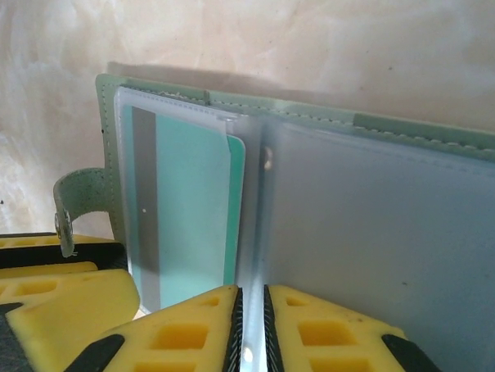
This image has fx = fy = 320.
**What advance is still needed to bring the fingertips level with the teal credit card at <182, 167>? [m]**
About 0.030 m.

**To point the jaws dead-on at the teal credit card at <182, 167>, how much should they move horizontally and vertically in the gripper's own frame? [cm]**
2.4 cm to the left, 2.9 cm up.

